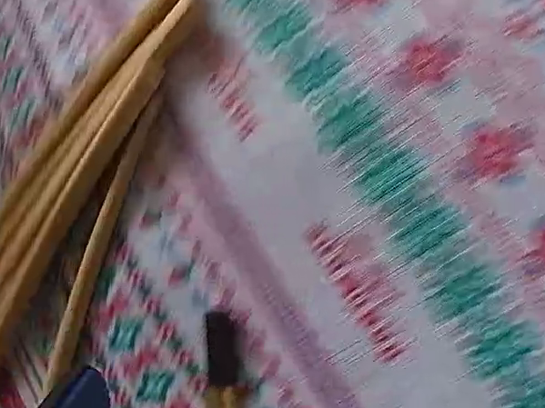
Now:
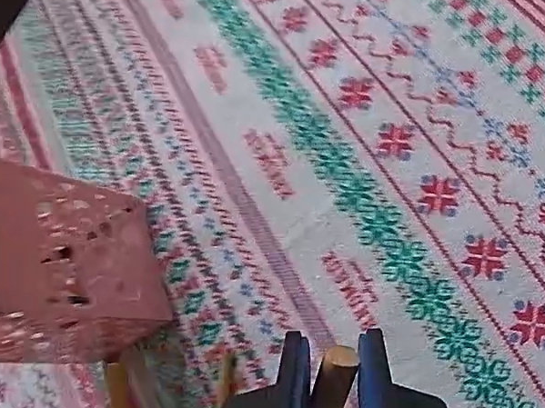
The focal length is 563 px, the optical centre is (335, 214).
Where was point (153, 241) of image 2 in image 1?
out of view
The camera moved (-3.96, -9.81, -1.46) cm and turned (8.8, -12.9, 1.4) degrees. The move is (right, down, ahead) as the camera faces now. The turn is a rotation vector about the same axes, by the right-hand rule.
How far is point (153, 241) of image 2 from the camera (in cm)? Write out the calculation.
Match in image 1: out of view, so can't triangulate
Depth by eye ≈ 26.6 cm
